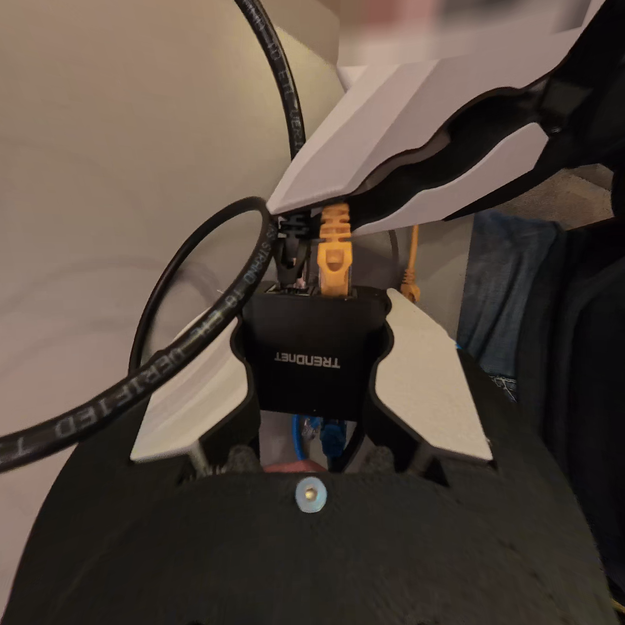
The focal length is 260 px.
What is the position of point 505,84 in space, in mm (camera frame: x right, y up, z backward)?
(54, 64, -74)

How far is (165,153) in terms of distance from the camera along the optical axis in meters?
0.168

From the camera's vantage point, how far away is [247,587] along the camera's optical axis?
3.9 cm

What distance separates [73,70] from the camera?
15.1cm

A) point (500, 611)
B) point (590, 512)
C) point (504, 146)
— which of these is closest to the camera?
point (500, 611)

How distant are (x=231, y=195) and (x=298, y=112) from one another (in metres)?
0.108

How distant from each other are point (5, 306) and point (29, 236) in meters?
0.042

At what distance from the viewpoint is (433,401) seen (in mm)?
71

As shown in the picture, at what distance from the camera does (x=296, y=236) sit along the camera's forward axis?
9.5 cm

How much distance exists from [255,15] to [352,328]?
0.105m

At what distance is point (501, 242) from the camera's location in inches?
12.65

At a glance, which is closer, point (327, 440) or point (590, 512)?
point (327, 440)

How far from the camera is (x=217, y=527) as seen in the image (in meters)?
0.045

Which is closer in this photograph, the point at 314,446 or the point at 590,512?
the point at 314,446

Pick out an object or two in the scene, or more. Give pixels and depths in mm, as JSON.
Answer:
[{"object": "yellow ethernet plug", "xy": [335, 267], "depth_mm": 92}, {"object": "black plug", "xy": [291, 250], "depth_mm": 94}, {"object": "black switch", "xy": [311, 352], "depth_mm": 98}]

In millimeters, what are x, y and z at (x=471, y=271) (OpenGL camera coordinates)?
(189, 48, -313)

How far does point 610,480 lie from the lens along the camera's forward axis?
0.226 metres

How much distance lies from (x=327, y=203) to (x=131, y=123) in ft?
0.526
